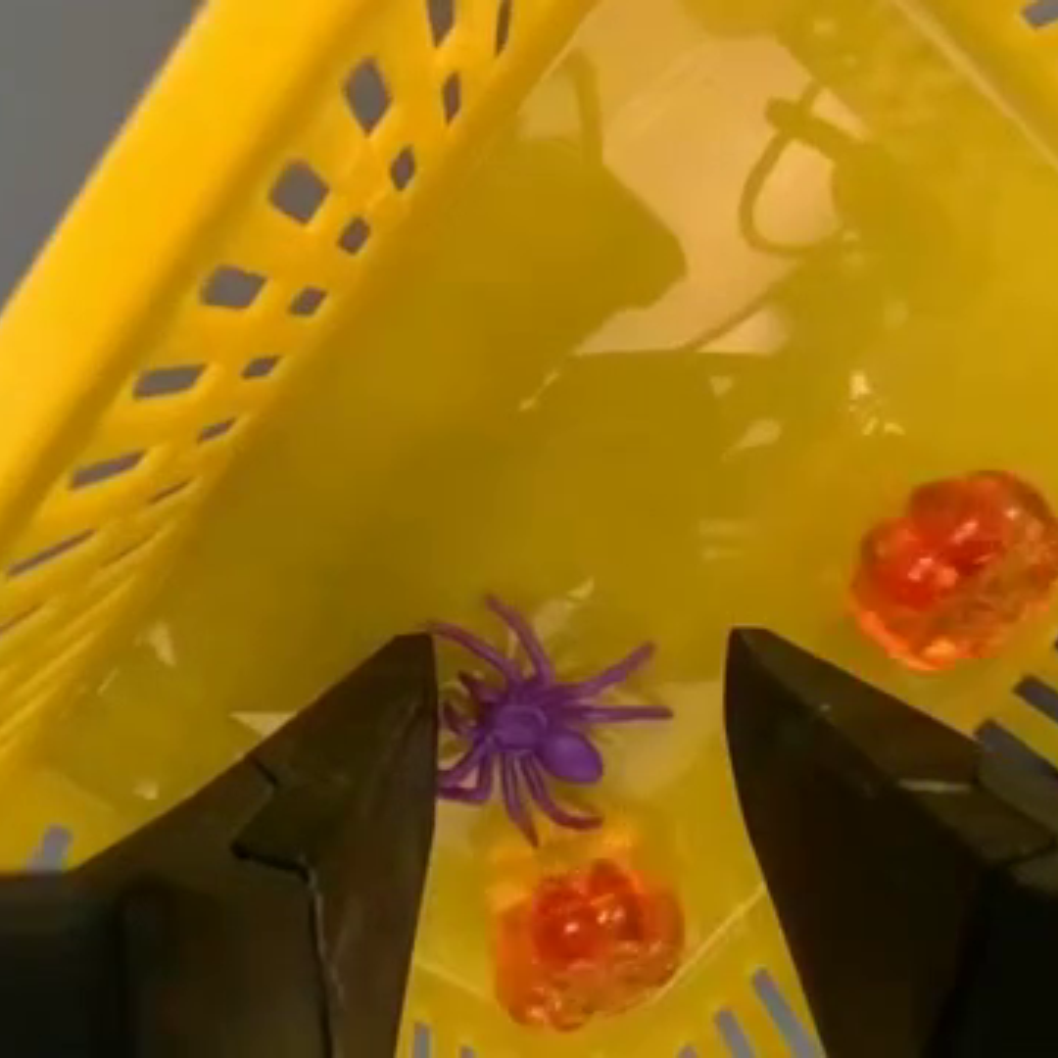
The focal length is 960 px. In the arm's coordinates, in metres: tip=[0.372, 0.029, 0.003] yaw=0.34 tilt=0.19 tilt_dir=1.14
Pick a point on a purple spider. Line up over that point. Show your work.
Purple spider: pixel (527, 718)
Where the gripper would land: (563, 680)
Offset right in the image ≈ -0.004 m
Offset up in the image ≈ -0.005 m
Image right, in the arm's axes = (cos(yaw), sin(yaw)) = (cos(0.34), sin(0.34)) = (0.943, 0.333)
Image up, in the arm's axes = (-sin(yaw), cos(yaw)) = (-0.333, 0.943)
Move = offset right * image right + offset up * image up = -0.004 * (0.943, 0.333) + (-0.005) * (-0.333, 0.943) = (-0.002, -0.006) m
New position = tip + move = (0.372, 0.029) + (-0.002, -0.006) = (0.370, 0.023) m
Length of the move = sqrt((-0.002)^2 + (-0.006)^2) = 0.006 m
Lined up before moving (within 0.02 m)? 0.006 < 0.02, so yes
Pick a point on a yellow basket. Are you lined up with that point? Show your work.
Yellow basket: pixel (527, 307)
Where the gripper would land: (563, 680)
Offset right in the image ≈ -0.005 m
Offset up in the image ≈ 0.042 m
Image right, in the arm's axes = (cos(yaw), sin(yaw)) = (cos(0.34), sin(0.34)) = (0.943, 0.333)
Image up, in the arm's axes = (-sin(yaw), cos(yaw)) = (-0.333, 0.943)
Move = offset right * image right + offset up * image up = -0.005 * (0.943, 0.333) + 0.042 * (-0.333, 0.943) = (-0.019, 0.038) m
New position = tip + move = (0.372, 0.029) + (-0.019, 0.038) = (0.353, 0.067) m
Length of the move = sqrt((-0.019)^2 + 0.038^2) = 0.042 m
Lined up (within 0.02 m)? 0.042 >= 0.02, so no
